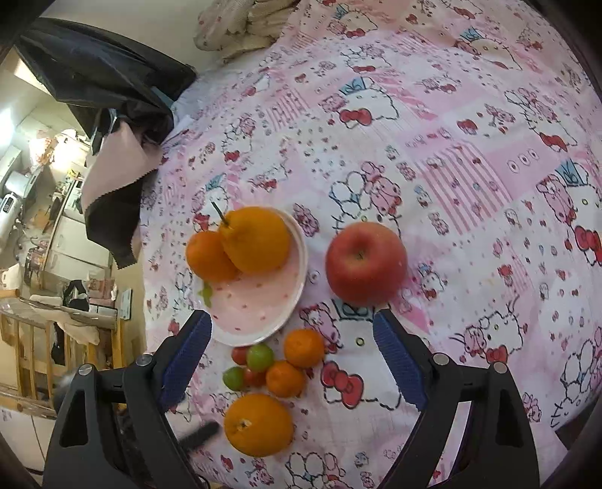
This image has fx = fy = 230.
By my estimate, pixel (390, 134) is 26.2 cm from the camera.
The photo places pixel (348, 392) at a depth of 20.2 cm.
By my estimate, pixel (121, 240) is 53.3 cm from the camera.
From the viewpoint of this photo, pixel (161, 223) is 50.0 cm away.
